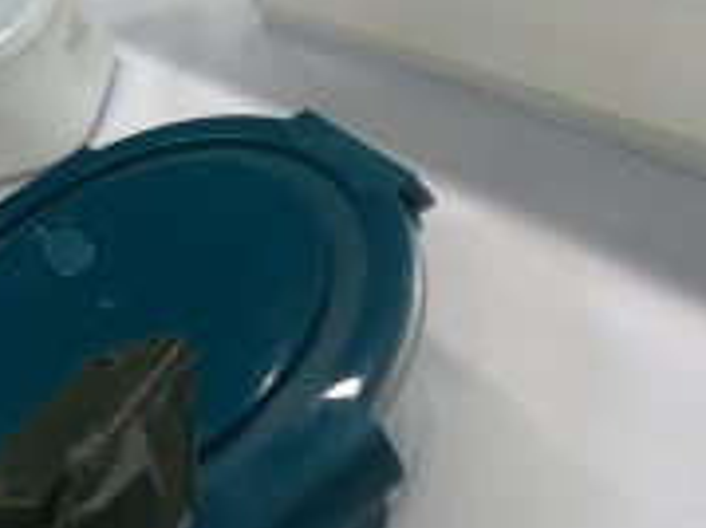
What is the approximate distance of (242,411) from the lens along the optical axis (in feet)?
0.569

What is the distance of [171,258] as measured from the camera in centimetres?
21.6

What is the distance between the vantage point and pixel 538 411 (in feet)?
0.778

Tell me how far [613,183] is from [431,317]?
0.080 metres

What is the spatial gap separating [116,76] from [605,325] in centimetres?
29.2

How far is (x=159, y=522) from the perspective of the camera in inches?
3.51

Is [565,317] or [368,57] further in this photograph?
[368,57]

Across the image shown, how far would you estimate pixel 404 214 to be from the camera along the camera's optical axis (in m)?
0.204

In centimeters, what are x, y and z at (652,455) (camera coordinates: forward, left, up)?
(21.7, -7.9, -5.0)

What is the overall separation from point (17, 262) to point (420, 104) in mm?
178

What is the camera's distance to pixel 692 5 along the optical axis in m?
0.320

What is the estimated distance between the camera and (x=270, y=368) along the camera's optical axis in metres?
0.179

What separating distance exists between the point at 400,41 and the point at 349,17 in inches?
1.39

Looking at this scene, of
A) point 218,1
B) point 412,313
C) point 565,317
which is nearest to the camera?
point 412,313

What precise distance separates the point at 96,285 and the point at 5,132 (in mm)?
195

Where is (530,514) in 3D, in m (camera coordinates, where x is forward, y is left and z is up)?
(0.216, -0.046, -0.065)

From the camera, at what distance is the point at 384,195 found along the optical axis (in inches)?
8.28

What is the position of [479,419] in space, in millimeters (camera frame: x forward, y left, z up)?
(241, -36, -45)

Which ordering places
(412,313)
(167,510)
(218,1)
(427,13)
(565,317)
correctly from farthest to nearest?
(218,1) → (427,13) → (565,317) → (412,313) → (167,510)

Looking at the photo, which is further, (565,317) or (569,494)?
(565,317)

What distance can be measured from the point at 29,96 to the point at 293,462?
0.269 metres

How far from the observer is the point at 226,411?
17.5 cm
